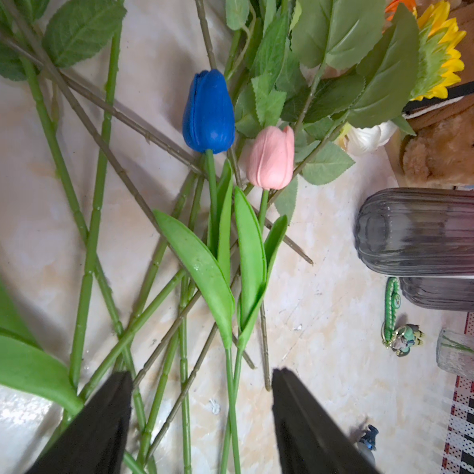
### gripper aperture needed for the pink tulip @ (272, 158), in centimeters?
3.3 centimeters

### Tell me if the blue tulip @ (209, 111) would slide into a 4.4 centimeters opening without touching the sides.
yes

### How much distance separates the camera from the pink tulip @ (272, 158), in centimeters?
18.6 centimeters

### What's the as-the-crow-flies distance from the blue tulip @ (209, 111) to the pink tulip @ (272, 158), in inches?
2.2 inches

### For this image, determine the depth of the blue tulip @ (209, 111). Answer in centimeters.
15.6 centimeters

